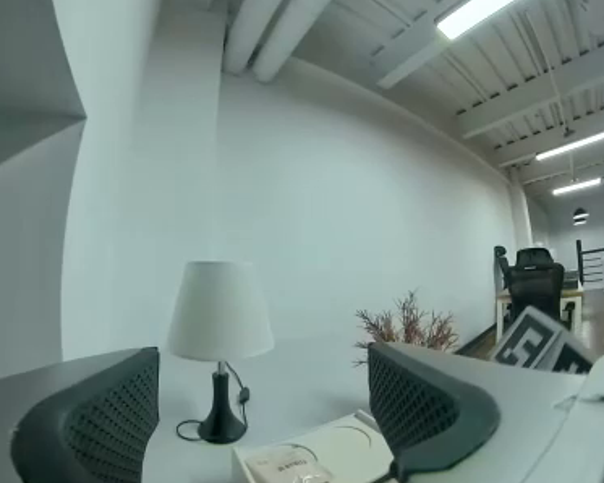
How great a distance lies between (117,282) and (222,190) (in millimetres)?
661

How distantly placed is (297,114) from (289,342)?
1.326 meters

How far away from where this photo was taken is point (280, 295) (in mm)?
1272

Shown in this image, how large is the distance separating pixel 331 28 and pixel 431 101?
53.38 inches

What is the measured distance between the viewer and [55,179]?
0.846ft

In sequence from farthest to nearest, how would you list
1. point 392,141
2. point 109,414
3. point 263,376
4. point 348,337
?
1. point 392,141
2. point 348,337
3. point 263,376
4. point 109,414

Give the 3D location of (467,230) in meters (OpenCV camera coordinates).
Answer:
(1.719, -0.083, 2.384)

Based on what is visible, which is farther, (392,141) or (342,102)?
(392,141)

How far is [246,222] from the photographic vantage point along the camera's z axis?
1217 millimetres

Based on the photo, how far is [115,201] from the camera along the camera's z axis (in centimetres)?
66.4

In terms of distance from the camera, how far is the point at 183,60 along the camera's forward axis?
3.030ft

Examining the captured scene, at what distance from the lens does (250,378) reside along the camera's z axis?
692mm

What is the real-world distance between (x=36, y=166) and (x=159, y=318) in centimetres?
73.6

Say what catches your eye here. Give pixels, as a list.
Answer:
- pale sachet [289,467]

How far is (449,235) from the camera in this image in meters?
2.174

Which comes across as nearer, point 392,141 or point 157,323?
point 157,323

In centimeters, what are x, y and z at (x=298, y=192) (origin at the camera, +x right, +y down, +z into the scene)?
(-1.4, -28.3, 139.0)

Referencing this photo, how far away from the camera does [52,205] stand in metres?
0.255
